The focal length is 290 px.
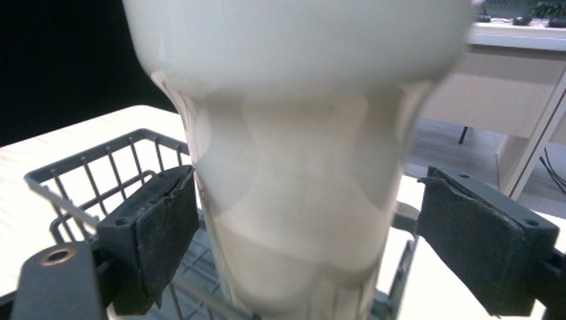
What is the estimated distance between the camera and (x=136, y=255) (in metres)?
0.064

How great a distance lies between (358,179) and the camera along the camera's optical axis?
0.081m

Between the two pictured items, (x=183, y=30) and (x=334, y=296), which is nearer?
(x=183, y=30)

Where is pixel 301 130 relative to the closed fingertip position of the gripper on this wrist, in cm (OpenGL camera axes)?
(-0.4, 1.4, 4.2)

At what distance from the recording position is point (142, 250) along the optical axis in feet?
0.212

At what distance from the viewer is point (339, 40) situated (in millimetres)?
58

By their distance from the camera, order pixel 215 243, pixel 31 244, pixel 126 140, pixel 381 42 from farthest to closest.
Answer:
pixel 31 244 → pixel 126 140 → pixel 215 243 → pixel 381 42

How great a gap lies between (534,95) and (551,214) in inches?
22.84

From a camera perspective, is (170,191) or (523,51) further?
(523,51)

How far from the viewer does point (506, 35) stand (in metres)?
1.105

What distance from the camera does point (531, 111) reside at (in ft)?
3.961

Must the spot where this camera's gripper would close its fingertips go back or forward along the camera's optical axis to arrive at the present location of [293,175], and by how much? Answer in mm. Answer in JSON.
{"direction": "back", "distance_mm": 35}

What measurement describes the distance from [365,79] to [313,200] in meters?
0.036

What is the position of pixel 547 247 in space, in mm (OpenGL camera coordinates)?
(59, -19, -64)

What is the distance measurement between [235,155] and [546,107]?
1550mm

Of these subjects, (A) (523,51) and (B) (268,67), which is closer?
(B) (268,67)

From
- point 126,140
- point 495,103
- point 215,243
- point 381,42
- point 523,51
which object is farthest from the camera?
point 495,103

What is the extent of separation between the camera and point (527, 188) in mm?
1497

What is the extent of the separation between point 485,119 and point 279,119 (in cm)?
155.5

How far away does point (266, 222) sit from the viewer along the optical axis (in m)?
0.087

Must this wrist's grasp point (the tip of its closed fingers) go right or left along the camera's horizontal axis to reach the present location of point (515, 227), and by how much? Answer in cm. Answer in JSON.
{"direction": "right", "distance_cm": 4.3}

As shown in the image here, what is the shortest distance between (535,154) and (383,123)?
160.8 centimetres

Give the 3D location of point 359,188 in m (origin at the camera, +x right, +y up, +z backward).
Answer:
(0.022, -0.008, -0.083)

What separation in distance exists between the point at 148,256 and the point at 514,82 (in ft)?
5.023

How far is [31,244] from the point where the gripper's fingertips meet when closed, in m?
0.302

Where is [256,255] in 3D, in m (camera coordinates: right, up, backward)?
(-0.008, -0.032, -0.096)

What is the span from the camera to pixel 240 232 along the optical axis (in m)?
0.093
